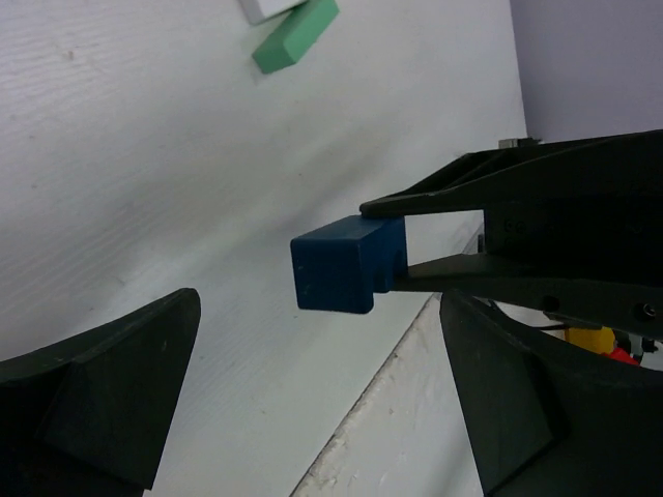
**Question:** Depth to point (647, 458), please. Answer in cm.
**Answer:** That's 5.6 cm.

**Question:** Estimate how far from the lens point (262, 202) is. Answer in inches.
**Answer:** About 10.3 in from the camera.

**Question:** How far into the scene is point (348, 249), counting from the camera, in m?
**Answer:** Close to 0.156 m.

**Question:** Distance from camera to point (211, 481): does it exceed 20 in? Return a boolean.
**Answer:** False

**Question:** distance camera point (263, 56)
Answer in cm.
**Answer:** I'd estimate 24.4 cm.

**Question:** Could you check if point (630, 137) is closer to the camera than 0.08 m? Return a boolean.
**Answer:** False

